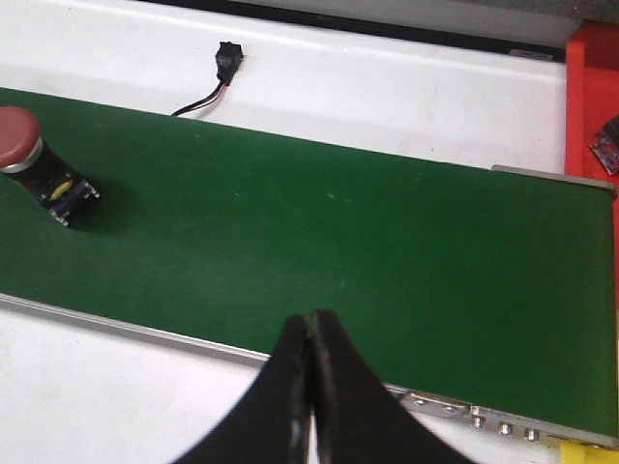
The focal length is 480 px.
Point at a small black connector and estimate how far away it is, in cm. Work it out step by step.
Position in the image: (228, 57)
Opposite edges: (221, 81), (233, 43)
Size in pixels = sqrt((233 - 221)^2 + (81 - 43)^2) = 40 px
True size: about 3.9 cm
Depth = focal length * true size / size in pixels = 480 * 3.9 / 40 = 46.8 cm
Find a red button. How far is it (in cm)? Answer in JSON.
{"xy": [20, 130], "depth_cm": 25.0}
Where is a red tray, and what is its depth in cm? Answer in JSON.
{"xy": [594, 43], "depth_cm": 40.7}
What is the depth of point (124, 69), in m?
0.455
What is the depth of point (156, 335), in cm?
28.0
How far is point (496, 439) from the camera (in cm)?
30.8
